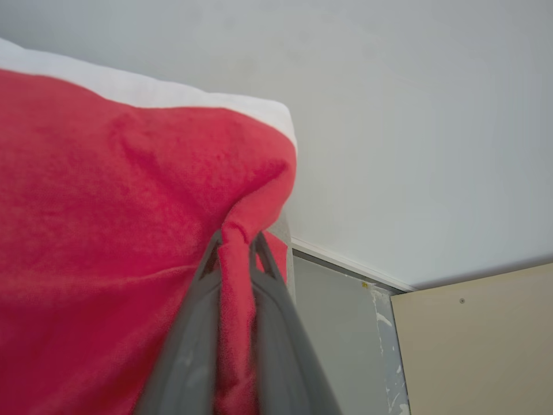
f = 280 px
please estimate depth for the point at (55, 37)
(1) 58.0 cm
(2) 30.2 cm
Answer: (2)
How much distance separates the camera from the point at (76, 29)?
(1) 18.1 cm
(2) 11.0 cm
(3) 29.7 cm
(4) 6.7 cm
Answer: (3)
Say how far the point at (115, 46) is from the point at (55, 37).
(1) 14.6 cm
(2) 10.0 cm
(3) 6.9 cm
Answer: (3)
